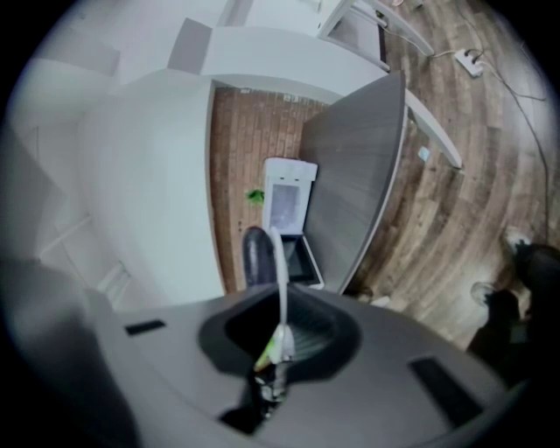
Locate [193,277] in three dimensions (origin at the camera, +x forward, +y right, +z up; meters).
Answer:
(1.160, -0.924, -0.589)

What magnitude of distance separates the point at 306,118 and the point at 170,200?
3.883ft

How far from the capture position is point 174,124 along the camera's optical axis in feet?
1.94

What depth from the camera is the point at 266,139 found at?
85.8 cm

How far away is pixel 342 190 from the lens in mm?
443

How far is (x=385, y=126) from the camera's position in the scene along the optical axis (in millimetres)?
239

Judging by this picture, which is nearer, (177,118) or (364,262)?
(177,118)

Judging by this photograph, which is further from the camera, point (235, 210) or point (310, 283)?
point (235, 210)

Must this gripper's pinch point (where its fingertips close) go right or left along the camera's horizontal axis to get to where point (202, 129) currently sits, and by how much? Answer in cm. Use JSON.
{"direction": "left", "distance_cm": 49.3}

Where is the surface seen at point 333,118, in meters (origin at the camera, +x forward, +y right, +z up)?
(0.463, 0.221, 0.445)

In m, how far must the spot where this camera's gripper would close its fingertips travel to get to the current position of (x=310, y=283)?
0.49

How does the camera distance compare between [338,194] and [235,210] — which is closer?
[338,194]

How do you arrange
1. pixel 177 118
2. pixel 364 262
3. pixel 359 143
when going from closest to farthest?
pixel 359 143
pixel 177 118
pixel 364 262

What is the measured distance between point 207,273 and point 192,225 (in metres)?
0.54

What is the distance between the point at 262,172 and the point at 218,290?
129.9 centimetres

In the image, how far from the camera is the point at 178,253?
1.01 meters

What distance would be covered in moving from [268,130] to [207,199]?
66.1 cm

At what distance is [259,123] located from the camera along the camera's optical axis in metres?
0.80

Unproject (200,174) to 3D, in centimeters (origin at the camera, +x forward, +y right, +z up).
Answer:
(77.2, -54.6, 31.3)

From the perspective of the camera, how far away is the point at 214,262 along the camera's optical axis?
1.10 metres

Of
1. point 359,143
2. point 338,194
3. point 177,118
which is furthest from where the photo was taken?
point 177,118

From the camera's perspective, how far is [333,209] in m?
0.50

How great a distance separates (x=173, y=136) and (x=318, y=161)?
92.6 cm

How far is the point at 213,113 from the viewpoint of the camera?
0.71 m

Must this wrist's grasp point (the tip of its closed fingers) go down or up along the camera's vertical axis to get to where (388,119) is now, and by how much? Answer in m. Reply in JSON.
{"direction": "up", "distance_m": 0.307}

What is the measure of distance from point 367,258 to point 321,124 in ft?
3.94

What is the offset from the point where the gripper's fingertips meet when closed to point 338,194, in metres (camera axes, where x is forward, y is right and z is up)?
(0.365, 0.217, 0.154)
